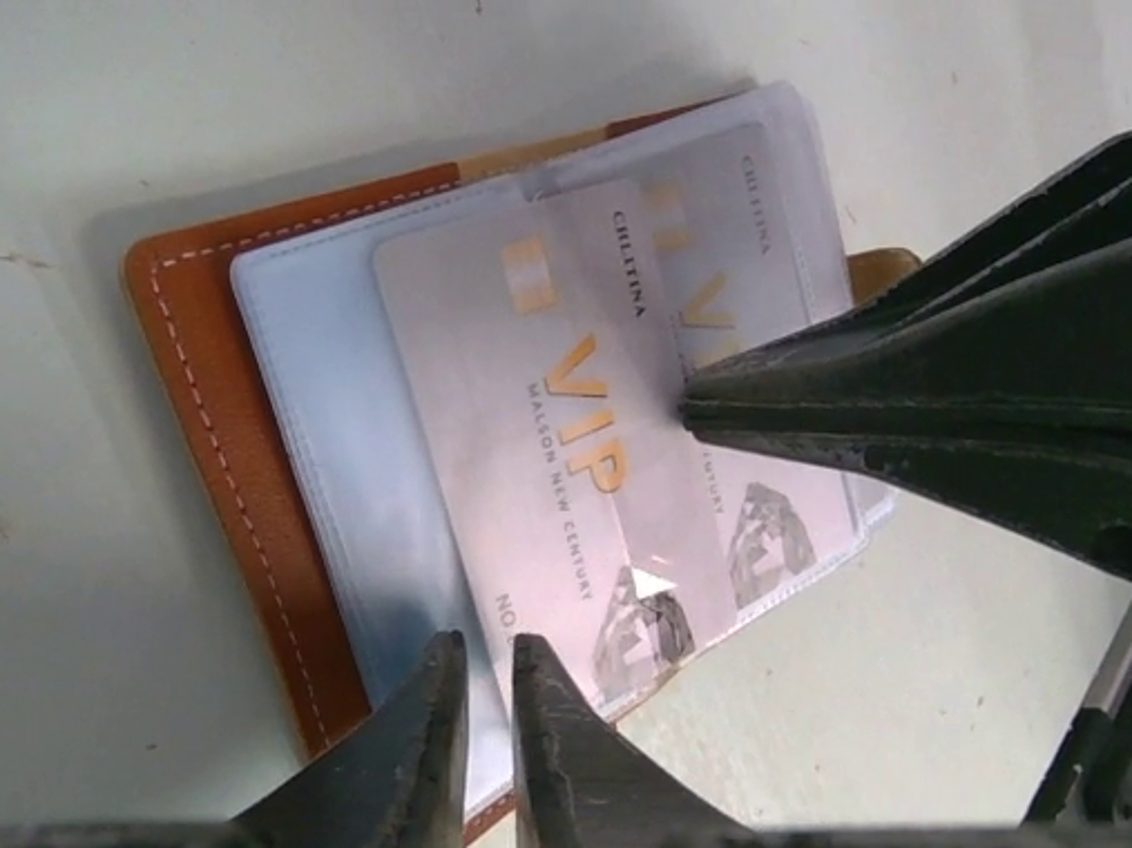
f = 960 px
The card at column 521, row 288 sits 0.151 m from the camera.
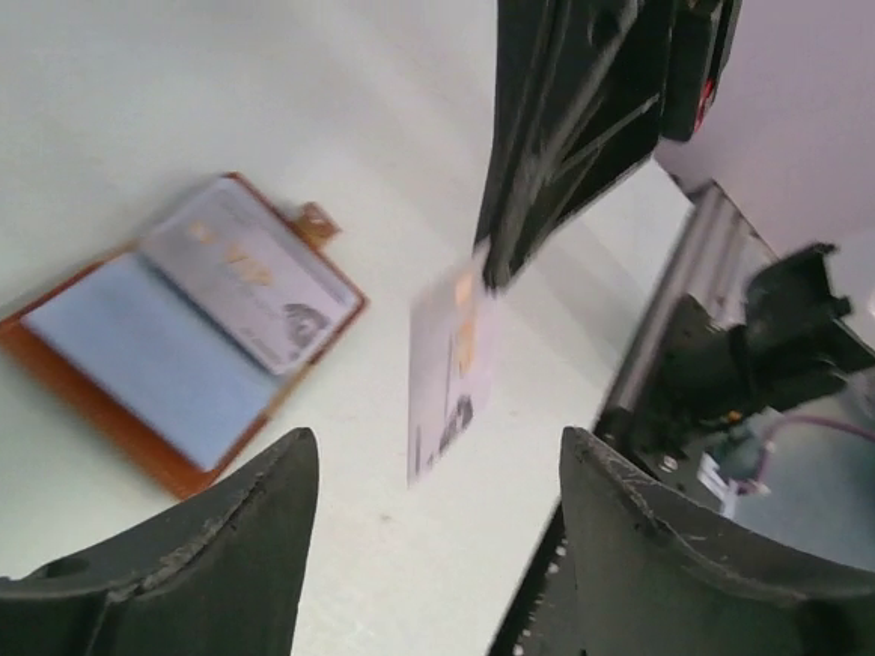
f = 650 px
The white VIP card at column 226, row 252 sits 0.316 m from the camera.
